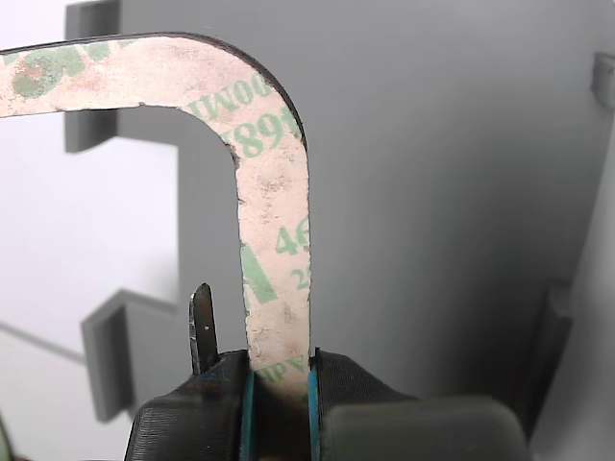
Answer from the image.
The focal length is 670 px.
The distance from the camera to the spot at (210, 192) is 248 millimetres.
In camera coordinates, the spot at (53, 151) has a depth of 277 millimetres.
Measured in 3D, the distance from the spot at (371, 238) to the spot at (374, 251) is 5 millimetres.
